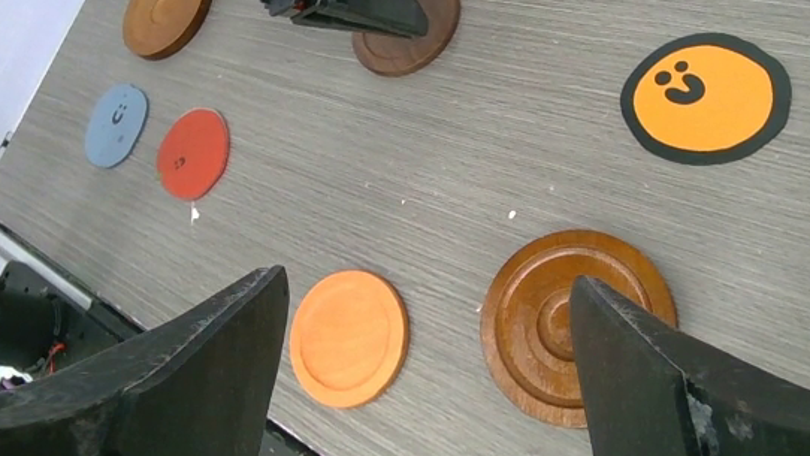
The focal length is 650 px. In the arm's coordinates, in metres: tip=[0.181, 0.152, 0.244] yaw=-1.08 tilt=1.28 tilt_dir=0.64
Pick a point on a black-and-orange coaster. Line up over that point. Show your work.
Black-and-orange coaster: pixel (707, 93)
Spot straight below the gripper: (628, 384)
Offset right in the picture ≈ 0.063 m
Offset up in the picture ≈ 0.160 m
Picture right, in the arm's axes = (cos(yaw), sin(yaw)) = (cos(-1.08), sin(-1.08)) = (0.471, -0.882)
Picture up, in the arm's axes = (-sin(yaw), cos(yaw)) = (0.882, 0.471)
Move = offset right · picture right + offset up · picture up = 0.063 · (0.471, -0.882) + 0.160 · (0.882, 0.471) = (0.171, 0.020) m
Goal = tip + move = (0.181, 0.152) + (0.171, 0.020) = (0.352, 0.172) m
Distance to move = √(0.171² + 0.020²) = 0.172 m
Already lined up (within 0.02 m)? 0.172 ≥ 0.02, so no
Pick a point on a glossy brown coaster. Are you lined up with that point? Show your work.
Glossy brown coaster: pixel (526, 338)
Spot straight below the gripper: (628, 384)
Offset right in the picture ≈ -0.052 m
Offset up in the picture ≈ 0.028 m
Picture right, in the arm's axes = (cos(yaw), sin(yaw)) = (cos(-1.08), sin(-1.08)) = (0.471, -0.882)
Picture up, in the arm's axes = (-sin(yaw), cos(yaw)) = (0.882, 0.471)
Move = offset right · picture right + offset up · picture up = -0.052 · (0.471, -0.882) + 0.028 · (0.882, 0.471) = (0.000, 0.059) m
Goal = tip + move = (0.181, 0.152) + (0.000, 0.059) = (0.181, 0.211) m
Distance to move = √(0.000² + 0.059²) = 0.059 m
Lined up (within 0.02 m)? 0.059 ≥ 0.02, so no
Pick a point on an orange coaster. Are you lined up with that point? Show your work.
Orange coaster: pixel (350, 325)
Spot straight below the gripper: (628, 384)
Offset right in the picture ≈ -0.174 m
Offset up in the picture ≈ 0.046 m
Picture right, in the arm's axes = (cos(yaw), sin(yaw)) = (cos(-1.08), sin(-1.08)) = (0.471, -0.882)
Picture up, in the arm's axes = (-sin(yaw), cos(yaw)) = (0.882, 0.471)
Move = offset right · picture right + offset up · picture up = -0.174 · (0.471, -0.882) + 0.046 · (0.882, 0.471) = (-0.041, 0.175) m
Goal = tip + move = (0.181, 0.152) + (-0.041, 0.175) = (0.140, 0.327) m
Distance to move = √((-0.041)² + 0.175²) = 0.180 m
Lined up (within 0.02 m)? 0.180 ≥ 0.02, so no
